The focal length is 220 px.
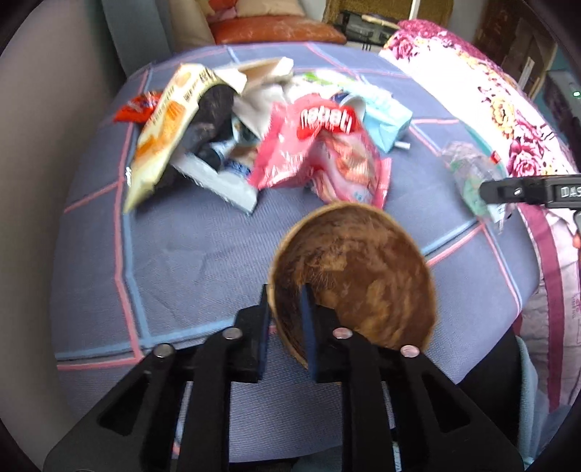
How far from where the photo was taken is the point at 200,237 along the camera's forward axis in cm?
15.0

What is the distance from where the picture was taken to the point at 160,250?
144 mm

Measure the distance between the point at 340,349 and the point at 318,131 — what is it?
0.360 feet

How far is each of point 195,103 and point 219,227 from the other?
8.8 centimetres

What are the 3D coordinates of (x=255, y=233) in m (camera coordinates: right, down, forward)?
(-0.020, -0.002, 0.154)

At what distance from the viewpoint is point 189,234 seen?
15.1cm

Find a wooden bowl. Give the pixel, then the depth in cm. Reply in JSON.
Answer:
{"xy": [360, 276], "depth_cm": 13.3}

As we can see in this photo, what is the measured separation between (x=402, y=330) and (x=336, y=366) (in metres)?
0.078

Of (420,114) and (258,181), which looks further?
(420,114)

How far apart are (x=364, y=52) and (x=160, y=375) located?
0.601 m

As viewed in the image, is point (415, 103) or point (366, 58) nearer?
point (415, 103)

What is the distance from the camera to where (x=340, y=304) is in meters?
0.130

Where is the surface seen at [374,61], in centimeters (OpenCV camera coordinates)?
(19.2, -36.9, 33.5)

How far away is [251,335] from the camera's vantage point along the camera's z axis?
0.251 ft

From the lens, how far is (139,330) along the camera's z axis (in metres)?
0.120

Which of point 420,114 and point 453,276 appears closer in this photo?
point 453,276

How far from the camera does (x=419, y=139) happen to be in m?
0.218

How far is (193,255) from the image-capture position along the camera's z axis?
145mm
